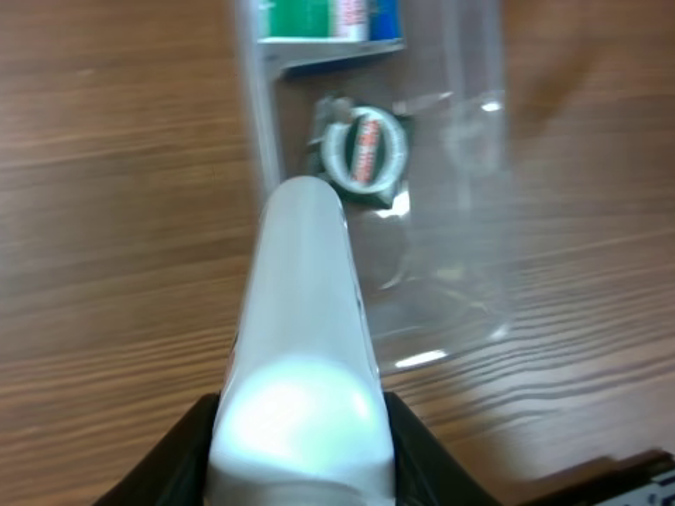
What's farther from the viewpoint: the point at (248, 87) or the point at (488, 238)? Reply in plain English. The point at (488, 238) is further away.
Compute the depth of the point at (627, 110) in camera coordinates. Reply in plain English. That's 0.41 m.
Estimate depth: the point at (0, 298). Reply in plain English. Maybe 0.27 m.
